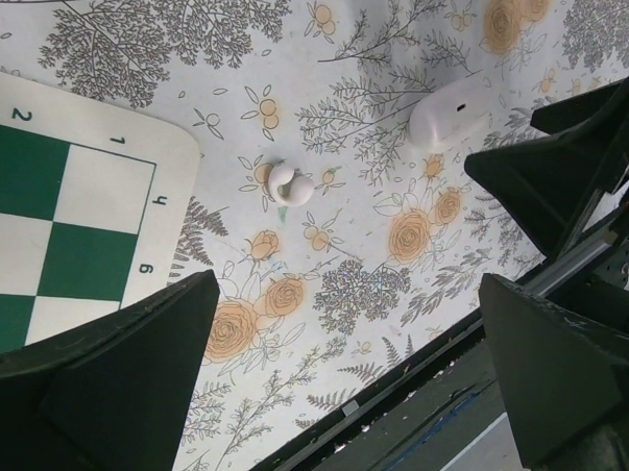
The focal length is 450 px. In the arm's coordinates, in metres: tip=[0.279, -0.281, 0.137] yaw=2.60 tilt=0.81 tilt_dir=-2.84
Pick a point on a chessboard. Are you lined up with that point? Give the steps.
Chessboard: at (50, 174)
Where the gripper would land if lowered straight down: (218, 203)
Error right in the picture ≈ -0.075 m
Error up in the picture ≈ 0.024 m
Picture right, in the arm's axes = (cos(yaw), sin(yaw)) = (cos(2.60), sin(2.60)) = (-0.857, 0.516)
Picture up, in the arm's axes = (-sin(yaw), cos(yaw)) = (-0.516, -0.857)
Move = error right × picture right + error up × picture up = -0.075 × (-0.857, 0.516) + 0.024 × (-0.516, -0.857) = (0.052, -0.059) m
New position = tip + move = (0.279, -0.281) + (0.052, -0.059) = (0.331, -0.340) m
Distance to move = √(0.052² + (-0.059)²) = 0.079 m
Lined up (within 0.02 m)? 0.079 ≥ 0.02, so no
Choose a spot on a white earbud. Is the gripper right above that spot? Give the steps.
White earbud: at (281, 178)
Where the gripper would land if lowered straight down: (218, 203)
Error right in the picture ≈ 0.034 m
Error up in the picture ≈ 0.011 m
Picture right, in the arm's axes = (cos(yaw), sin(yaw)) = (cos(2.60), sin(2.60)) = (-0.857, 0.516)
Picture up, in the arm's axes = (-sin(yaw), cos(yaw)) = (-0.516, -0.857)
Move = error right × picture right + error up × picture up = 0.034 × (-0.857, 0.516) + 0.011 × (-0.516, -0.857) = (-0.035, 0.008) m
New position = tip + move = (0.279, -0.281) + (-0.035, 0.008) = (0.244, -0.273) m
Distance to move = √((-0.035)² + 0.008²) = 0.036 m
Lined up (within 0.02 m)? 0.036 ≥ 0.02, so no
